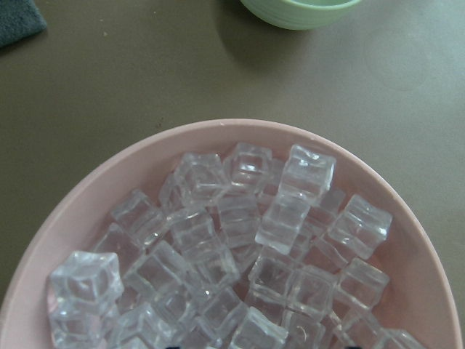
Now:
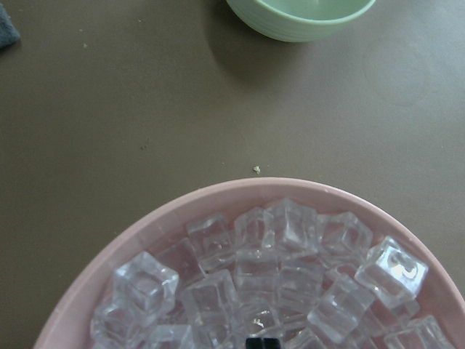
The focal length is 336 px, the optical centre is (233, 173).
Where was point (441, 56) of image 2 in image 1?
[439, 45]
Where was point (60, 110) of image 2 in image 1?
[83, 91]
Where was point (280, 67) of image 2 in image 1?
[285, 54]
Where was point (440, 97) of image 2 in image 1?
[439, 82]
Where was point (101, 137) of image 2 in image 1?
[119, 115]
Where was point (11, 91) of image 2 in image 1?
[39, 73]
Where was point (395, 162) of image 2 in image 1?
[396, 142]
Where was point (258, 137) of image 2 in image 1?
[264, 118]
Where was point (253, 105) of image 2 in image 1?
[260, 89]
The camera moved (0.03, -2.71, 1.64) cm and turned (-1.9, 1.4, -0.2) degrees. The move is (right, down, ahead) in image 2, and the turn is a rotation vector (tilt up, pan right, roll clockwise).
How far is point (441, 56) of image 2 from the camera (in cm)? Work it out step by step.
Match in image 1: (439, 45)
Lens distortion: small
Without the rotation = (439, 45) rotated by (1.9, -1.4, 0.2) degrees = (431, 35)
Parallax in y = 35 − 56 = -21 px
Pixels from centre = 35 − 173 = -138 px
Depth = (focal length × move down − pixels from centre × move ahead) / parallax = (336 × (-2.71) − (-138) × 1.64) / (-21) = (-910.56 − (-226.32)) / (-21) = -684.24 / (-21) = 32.6 cm
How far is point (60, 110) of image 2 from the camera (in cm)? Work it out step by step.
Match in image 1: (83, 91)
Lens distortion: small
Without the rotation = (83, 91) rotated by (1.9, -1.4, 0.2) degrees = (72, 78)
Parallax in y = 78 − 110 = -32 px
Pixels from centre = 78 − 173 = -95 px
Depth = (focal length × move down − pixels from centre × move ahead) / parallax = (336 × (-2.71) − (-95) × 1.64) / (-32) = (-910.56 − (-155.8)) / (-32) = -754.76 / (-32) = 23.6 cm
